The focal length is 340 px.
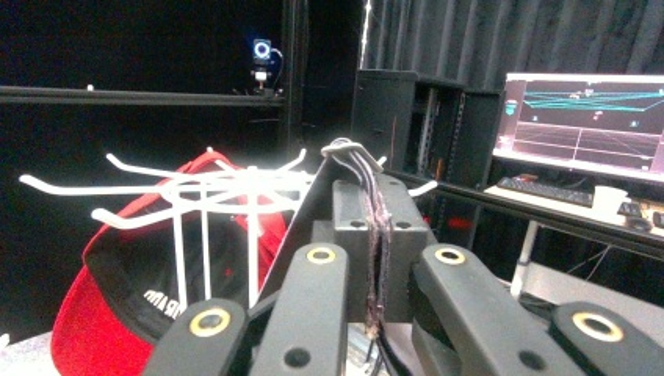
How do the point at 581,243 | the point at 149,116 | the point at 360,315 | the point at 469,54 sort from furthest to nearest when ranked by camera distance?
the point at 469,54, the point at 581,243, the point at 149,116, the point at 360,315

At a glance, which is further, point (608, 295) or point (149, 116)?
point (608, 295)

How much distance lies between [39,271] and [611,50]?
2412 millimetres

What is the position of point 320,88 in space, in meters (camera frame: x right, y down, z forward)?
(-0.049, -0.429, 1.477)

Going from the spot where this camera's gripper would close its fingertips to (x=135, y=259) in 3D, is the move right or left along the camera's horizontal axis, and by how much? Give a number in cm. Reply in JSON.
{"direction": "left", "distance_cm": 21.7}

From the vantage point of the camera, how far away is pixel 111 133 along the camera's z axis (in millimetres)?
1090

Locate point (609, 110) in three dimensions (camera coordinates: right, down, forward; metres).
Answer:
(1.004, -0.278, 1.217)

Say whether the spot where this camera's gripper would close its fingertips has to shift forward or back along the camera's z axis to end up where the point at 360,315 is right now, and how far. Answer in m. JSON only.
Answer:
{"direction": "back", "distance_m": 0.027}

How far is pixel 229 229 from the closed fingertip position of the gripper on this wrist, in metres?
0.307

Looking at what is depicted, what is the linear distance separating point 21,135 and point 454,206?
1801 millimetres

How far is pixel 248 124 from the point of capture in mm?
1468

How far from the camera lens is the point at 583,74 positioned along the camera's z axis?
1.252 metres

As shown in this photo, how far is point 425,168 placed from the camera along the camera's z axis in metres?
2.093

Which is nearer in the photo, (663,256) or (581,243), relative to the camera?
(663,256)

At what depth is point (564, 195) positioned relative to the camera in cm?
122.1

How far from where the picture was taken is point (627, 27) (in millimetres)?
1498

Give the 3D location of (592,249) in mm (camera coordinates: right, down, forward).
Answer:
(1210, 289, 1563)

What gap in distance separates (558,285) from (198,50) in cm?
173.5

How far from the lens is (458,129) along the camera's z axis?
1948 mm

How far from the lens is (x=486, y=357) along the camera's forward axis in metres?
0.048

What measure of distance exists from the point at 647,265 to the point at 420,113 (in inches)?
50.54

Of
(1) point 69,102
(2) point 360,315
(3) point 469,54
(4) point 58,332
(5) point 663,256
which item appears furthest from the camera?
(3) point 469,54

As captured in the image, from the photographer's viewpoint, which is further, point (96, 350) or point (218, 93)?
point (218, 93)

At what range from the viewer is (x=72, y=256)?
1113 mm

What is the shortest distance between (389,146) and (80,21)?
3.964 feet

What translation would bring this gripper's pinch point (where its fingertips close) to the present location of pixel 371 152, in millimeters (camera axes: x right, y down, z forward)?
(190, -177, 1563)

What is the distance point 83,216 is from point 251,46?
87.3cm
